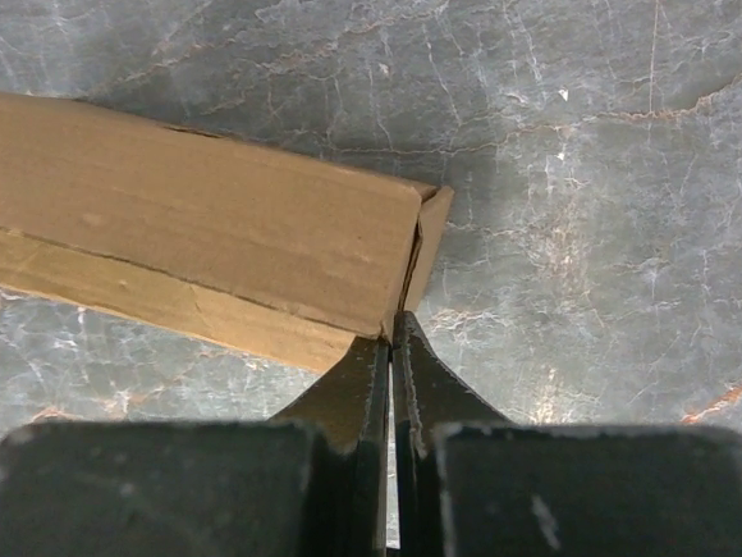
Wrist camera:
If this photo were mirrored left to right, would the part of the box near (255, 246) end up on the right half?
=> yes
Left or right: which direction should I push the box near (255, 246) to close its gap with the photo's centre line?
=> right
